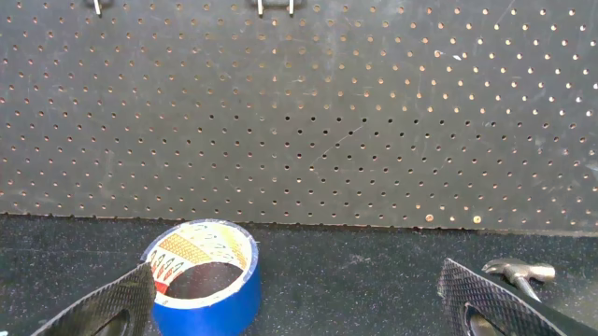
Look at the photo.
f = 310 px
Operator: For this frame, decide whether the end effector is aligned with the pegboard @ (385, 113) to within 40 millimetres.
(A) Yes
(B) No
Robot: B
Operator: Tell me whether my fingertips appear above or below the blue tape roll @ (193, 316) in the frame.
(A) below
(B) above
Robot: B
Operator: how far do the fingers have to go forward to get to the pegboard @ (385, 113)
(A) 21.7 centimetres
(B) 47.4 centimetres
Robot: A
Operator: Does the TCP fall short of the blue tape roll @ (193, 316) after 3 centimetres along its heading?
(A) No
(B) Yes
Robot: B
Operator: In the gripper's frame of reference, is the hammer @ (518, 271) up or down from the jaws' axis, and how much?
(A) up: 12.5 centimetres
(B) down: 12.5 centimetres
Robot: B
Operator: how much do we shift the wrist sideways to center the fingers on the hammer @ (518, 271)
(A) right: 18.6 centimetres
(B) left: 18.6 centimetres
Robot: A
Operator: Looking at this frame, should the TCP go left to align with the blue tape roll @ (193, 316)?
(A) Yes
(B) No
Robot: A
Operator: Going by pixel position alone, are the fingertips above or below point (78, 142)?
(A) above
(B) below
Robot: B
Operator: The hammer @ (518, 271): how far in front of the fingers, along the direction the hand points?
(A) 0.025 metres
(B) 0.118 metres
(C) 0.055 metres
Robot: B
